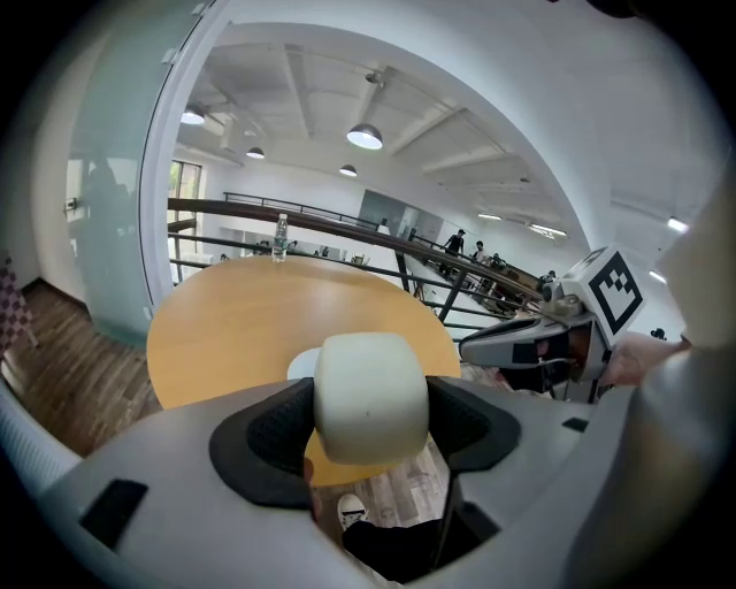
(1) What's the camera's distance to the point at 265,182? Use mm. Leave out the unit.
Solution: 4976
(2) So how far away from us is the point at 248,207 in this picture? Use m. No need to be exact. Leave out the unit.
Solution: 0.77
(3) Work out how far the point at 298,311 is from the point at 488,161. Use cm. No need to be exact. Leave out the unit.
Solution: 559
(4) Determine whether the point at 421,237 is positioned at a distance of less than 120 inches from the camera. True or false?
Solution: False.
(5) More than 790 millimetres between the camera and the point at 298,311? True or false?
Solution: False.
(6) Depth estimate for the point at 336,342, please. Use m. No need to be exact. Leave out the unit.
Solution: 0.09
